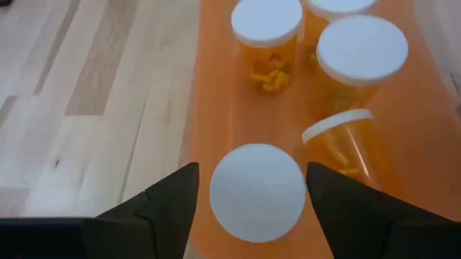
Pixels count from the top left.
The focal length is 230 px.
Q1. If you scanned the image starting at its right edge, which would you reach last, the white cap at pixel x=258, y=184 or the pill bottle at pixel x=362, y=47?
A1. the white cap

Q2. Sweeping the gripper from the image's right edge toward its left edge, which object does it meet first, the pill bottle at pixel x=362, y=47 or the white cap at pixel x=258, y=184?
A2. the pill bottle

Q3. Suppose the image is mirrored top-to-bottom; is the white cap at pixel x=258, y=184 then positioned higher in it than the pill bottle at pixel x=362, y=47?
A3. yes

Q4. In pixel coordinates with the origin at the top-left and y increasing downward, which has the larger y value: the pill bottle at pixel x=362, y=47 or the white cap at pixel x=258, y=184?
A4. the white cap

